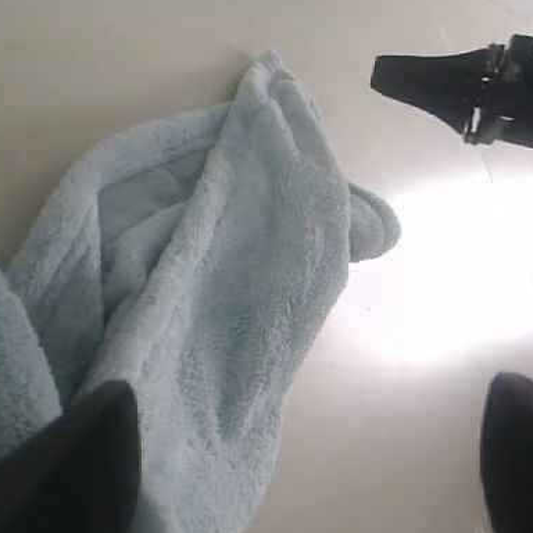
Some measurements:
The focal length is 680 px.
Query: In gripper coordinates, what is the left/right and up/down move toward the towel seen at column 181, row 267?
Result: left: 2.4 in, down: 1.4 in
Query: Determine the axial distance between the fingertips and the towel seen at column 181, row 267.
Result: ~7.6 in
